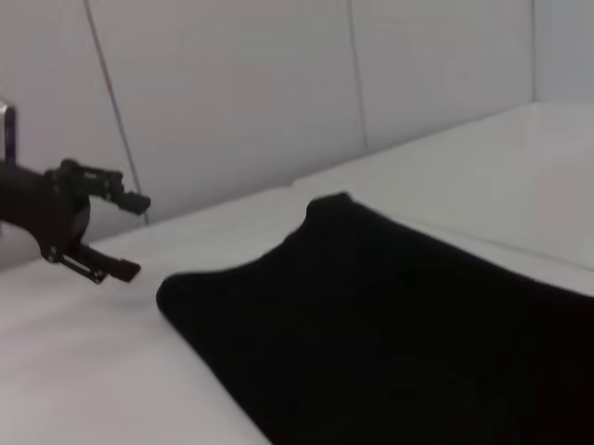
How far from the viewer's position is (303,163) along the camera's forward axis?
0.925m

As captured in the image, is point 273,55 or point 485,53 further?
point 485,53

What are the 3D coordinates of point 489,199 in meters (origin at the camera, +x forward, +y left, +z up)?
(0.650, -0.215, 0.028)

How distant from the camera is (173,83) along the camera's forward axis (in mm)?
796

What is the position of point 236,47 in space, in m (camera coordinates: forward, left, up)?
(0.824, 0.097, 0.258)

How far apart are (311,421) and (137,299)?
271mm

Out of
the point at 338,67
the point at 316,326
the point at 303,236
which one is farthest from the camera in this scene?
the point at 338,67

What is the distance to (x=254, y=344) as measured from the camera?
0.421 meters

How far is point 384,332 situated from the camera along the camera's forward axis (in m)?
0.413

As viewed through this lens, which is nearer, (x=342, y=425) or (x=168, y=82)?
(x=342, y=425)

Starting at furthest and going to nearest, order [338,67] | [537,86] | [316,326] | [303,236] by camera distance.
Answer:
[537,86] → [338,67] → [303,236] → [316,326]

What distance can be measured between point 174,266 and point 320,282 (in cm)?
18.7

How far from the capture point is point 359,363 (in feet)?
1.247

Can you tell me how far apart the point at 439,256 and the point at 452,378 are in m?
0.186

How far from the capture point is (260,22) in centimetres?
83.1

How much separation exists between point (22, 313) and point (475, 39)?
33.56 inches

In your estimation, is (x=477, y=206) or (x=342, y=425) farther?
(x=477, y=206)

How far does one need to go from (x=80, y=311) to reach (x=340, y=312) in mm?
257

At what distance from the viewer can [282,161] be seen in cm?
90.6

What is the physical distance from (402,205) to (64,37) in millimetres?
476

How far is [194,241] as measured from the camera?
2.226 ft

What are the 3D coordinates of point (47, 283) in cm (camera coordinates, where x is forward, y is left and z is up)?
(62.4, 28.0, -6.5)

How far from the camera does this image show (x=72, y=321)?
519mm
